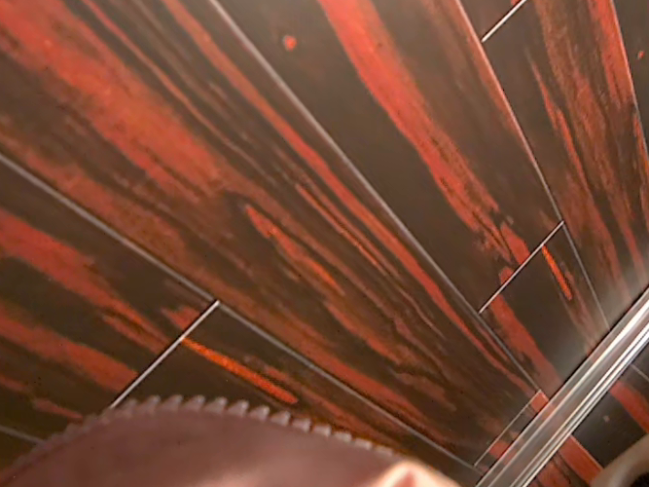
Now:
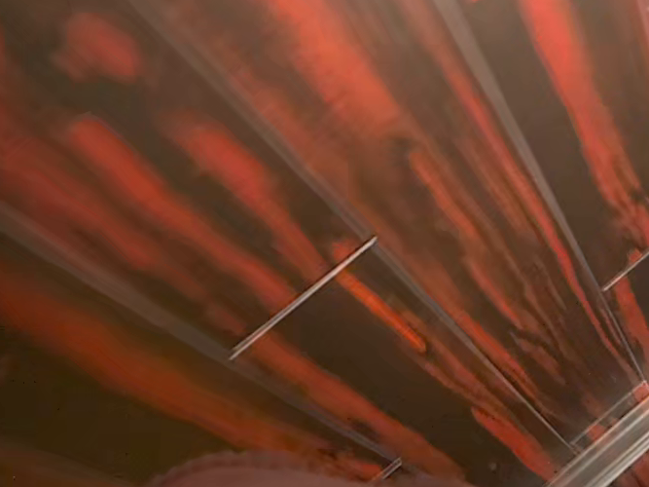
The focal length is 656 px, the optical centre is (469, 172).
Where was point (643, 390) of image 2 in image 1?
[540, 400]
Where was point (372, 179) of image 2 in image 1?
[207, 238]
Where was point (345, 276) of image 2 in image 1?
[191, 343]
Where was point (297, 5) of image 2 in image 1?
[90, 72]
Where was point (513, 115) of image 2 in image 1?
[352, 155]
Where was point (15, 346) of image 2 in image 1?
out of view
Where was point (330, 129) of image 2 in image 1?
[150, 193]
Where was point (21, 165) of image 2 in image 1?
out of view
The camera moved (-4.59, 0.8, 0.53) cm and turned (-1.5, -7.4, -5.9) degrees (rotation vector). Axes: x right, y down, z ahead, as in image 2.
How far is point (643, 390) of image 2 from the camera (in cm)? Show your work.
Same point in image 1: (540, 400)
Lens distortion: small, but non-square pixels can throw off triangulation
Depth: about 76.0 cm
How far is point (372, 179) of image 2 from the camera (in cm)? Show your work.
Same point in image 1: (207, 238)
Lens distortion: small
With the camera's turn undone = (207, 238) rotated by (1.5, 7.4, 5.9) degrees = (297, 196)
Parallax in x = 297 - 372 = -75 px
Pixels from centre = 297 - 469 = -172 px
Depth = (focal length * move right - pixels from centre * move ahead) / parallax = (656 * (-4.59) - (-172) * 0.53) / (-75) = (-3011.04 - (-91.16)) / (-75) = -2919.88 / (-75) = 38.9 cm
